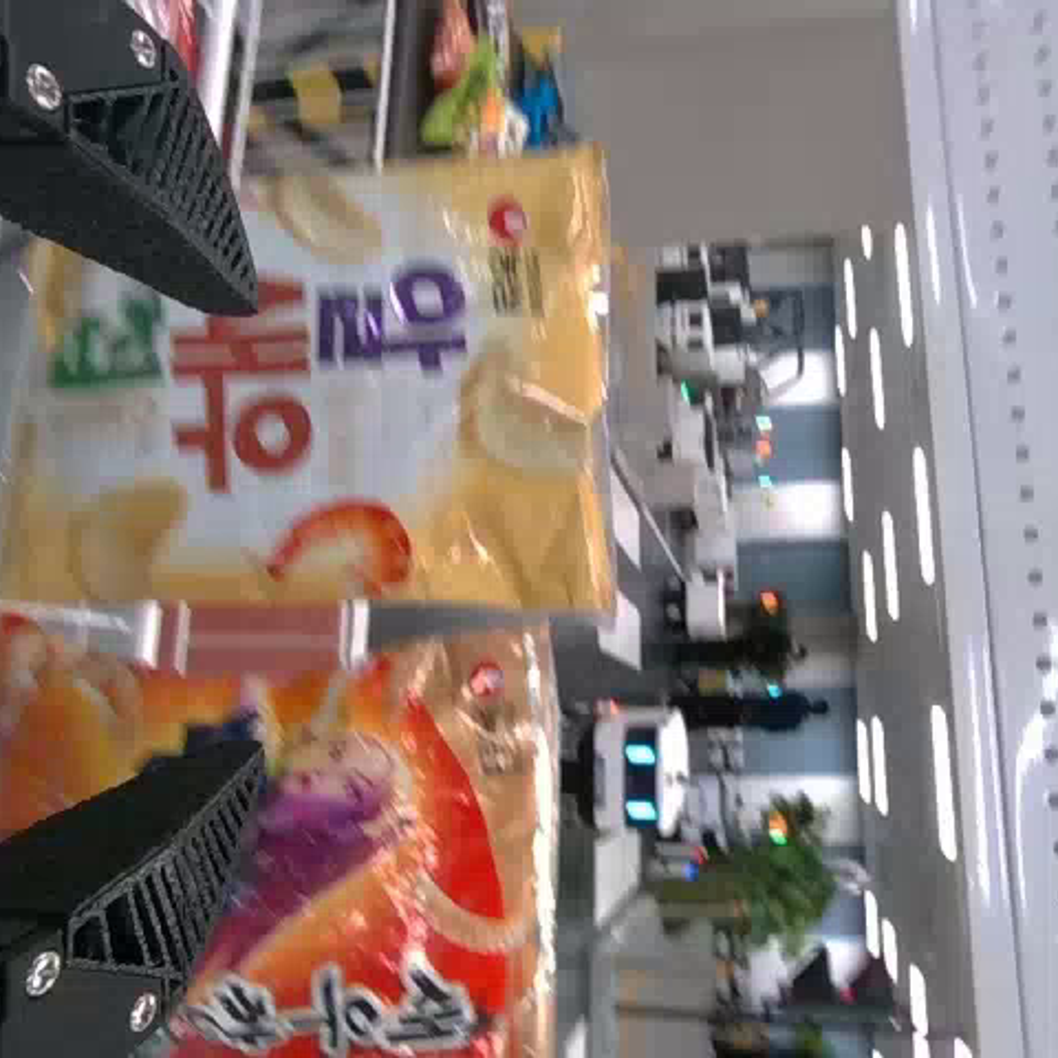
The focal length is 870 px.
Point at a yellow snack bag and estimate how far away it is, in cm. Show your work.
Pixel: (389, 435)
Opposite edges: (36, 379), (605, 379)
Apparent size = 605 − 36 = 569 px
Actual size ≈ 20.6 cm
Distance from the camera = focal length × actual size / apparent size = 870 × 20.6 / 569 = 31.5 cm
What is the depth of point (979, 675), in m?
0.314
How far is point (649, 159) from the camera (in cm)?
213.7
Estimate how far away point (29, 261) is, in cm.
34.5
